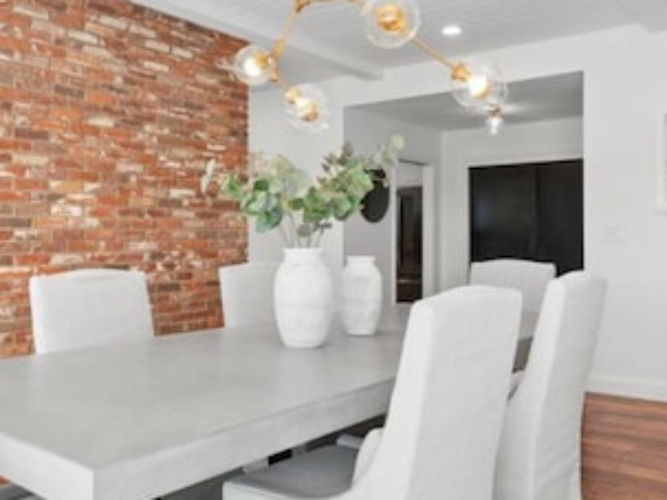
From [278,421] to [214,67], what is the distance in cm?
356

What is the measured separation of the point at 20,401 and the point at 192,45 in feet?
11.0

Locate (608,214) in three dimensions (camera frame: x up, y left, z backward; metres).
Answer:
(0.23, -1.84, -4.47)

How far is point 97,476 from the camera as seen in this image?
947mm

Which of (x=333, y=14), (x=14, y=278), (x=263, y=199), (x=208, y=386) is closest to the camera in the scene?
(x=208, y=386)

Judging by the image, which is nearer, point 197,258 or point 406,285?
point 197,258

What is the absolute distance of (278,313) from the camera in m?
2.07

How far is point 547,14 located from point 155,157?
260 cm

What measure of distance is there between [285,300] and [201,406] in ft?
2.49

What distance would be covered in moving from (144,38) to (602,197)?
3119mm

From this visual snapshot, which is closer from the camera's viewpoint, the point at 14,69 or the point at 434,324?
the point at 434,324

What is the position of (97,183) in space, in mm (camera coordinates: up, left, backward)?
(369, 1325, -3737)

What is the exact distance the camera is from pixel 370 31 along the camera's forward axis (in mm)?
2277

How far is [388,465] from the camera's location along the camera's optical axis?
4.09ft

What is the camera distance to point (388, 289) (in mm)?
6574

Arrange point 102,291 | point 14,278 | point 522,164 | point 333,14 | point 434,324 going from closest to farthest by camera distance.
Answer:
point 434,324 → point 102,291 → point 14,278 → point 333,14 → point 522,164

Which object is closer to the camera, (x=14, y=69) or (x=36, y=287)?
(x=36, y=287)

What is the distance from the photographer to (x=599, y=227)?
4495 millimetres

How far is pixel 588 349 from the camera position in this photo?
2.09 m

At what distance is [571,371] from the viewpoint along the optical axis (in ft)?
6.51

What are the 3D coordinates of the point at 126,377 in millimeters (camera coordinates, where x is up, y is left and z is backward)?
(-312, 504, -1616)

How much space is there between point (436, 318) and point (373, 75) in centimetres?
460

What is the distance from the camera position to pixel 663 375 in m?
4.26
